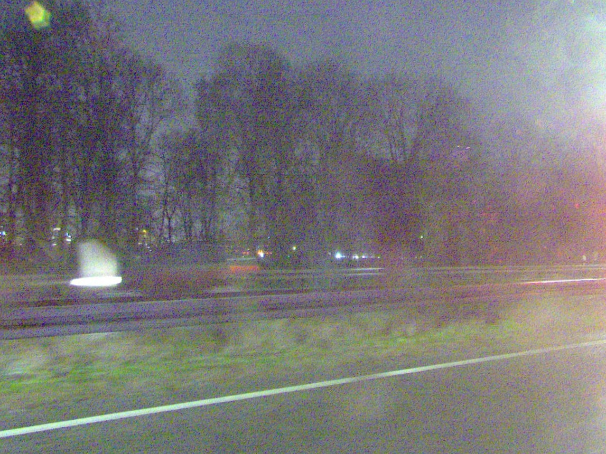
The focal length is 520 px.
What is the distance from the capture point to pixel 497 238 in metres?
57.3

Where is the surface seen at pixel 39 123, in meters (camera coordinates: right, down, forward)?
(-12.39, -4.69, 24.17)

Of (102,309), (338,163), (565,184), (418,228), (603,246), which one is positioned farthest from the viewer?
(565,184)

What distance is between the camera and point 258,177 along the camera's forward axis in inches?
889

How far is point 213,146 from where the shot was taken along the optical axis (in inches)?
927

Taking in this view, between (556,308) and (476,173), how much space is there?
1810 centimetres

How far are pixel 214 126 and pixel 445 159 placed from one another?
1144 cm

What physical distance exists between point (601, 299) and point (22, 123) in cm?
2798

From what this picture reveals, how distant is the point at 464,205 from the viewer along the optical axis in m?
29.1

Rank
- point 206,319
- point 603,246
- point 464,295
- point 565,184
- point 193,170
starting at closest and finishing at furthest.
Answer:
point 206,319 < point 464,295 < point 193,170 < point 603,246 < point 565,184

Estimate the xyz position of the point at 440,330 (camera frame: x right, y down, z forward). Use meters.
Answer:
(2.09, 1.51, 7.95)

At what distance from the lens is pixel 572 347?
7.25m

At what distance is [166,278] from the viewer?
42.5 feet

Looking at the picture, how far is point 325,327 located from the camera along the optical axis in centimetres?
715

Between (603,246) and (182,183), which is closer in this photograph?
(182,183)

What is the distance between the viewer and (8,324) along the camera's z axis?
5.06 meters

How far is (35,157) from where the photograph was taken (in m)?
24.1

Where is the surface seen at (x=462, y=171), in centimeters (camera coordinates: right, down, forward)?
(796, -265, 2642)

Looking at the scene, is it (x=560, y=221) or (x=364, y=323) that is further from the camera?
(x=560, y=221)

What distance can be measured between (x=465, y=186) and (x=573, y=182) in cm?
3828

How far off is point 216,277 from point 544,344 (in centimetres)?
832

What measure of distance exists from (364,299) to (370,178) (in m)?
22.8

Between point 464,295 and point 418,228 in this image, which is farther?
point 418,228
